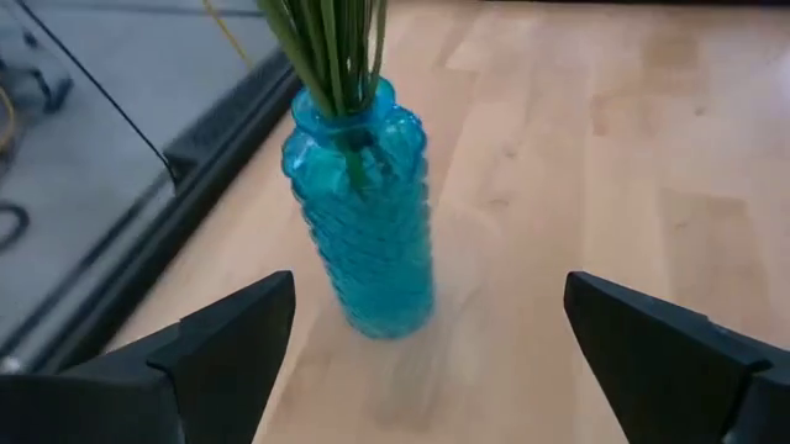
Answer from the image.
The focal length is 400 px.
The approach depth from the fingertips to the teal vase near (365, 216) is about 4 cm.
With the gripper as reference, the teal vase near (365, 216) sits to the left.
